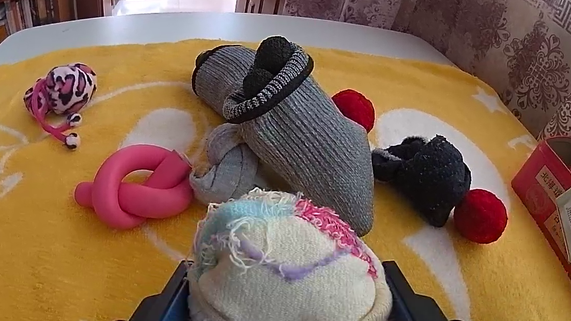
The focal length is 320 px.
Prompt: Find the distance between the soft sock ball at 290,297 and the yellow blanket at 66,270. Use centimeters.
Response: 13.0 centimeters

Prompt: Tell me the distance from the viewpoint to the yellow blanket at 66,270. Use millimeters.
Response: 134 millimeters

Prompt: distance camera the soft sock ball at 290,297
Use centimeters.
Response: 8.2 centimeters

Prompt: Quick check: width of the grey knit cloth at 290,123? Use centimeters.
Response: 4.7 centimeters

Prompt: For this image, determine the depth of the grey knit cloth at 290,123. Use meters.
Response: 0.147 meters

